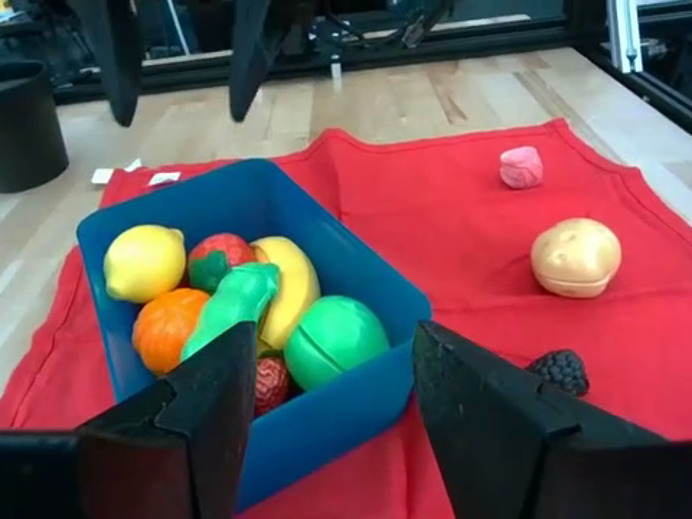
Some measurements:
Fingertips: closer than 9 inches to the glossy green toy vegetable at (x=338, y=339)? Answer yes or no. Yes.
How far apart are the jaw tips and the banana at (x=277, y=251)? Approximately 6.9 inches.
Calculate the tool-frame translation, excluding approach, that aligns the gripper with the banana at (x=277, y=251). 0.8 inches left, 1.3 inches down.
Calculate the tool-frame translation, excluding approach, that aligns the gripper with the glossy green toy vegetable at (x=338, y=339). 0.3 inches right, 1.8 inches down.
